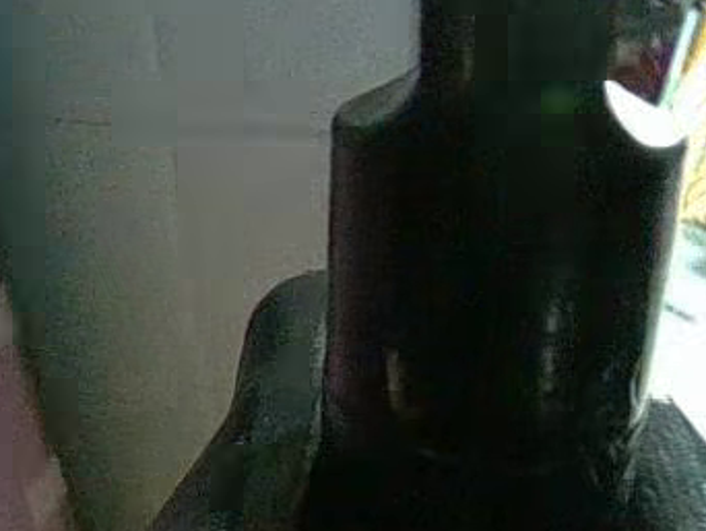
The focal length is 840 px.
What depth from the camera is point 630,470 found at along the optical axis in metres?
0.059

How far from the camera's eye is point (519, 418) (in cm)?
5.5

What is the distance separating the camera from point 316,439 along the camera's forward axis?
2.60 inches

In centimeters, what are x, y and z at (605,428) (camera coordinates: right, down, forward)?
(1.7, 1.1, 5.6)

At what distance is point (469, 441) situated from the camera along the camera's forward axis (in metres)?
0.055

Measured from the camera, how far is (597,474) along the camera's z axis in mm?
57

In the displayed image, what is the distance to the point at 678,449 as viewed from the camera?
0.211 ft

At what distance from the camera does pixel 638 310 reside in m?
0.055

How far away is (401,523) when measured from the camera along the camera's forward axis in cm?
5.9

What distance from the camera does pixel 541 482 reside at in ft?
0.184
